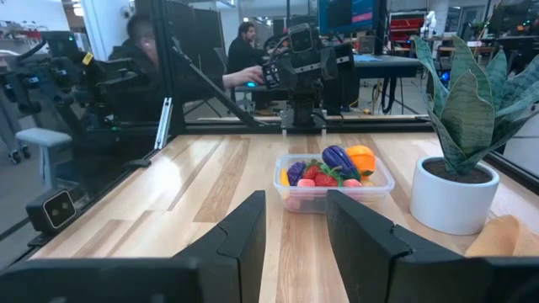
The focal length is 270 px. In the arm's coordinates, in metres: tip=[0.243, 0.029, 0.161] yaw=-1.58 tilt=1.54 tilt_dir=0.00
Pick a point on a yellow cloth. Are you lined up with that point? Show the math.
Yellow cloth: at (506, 239)
Going straight down, the gripper lands: below the image
Gap right in the image ≈ 0.266 m
Gap up in the image ≈ 0.164 m
Image right, in the arm's axes = (cos(yaw), sin(yaw)) = (cos(-1.58), sin(-1.58)) = (-0.009, -1.000)
Image up, in the arm's axes = (-sin(yaw), cos(yaw)) = (1.000, -0.009)
Move = gap right · image right + gap up · image up = 0.266 · (-0.009, -1.000) + 0.164 · (1.000, -0.009) = (0.162, -0.267) m
Target = tip + move = (0.243, 0.029) + (0.162, -0.267) = (0.405, -0.238) m
Distance to move = √(0.162² + (-0.267)²) = 0.312 m
Lined up (within 0.02 m)? 0.312 ≥ 0.02, so no
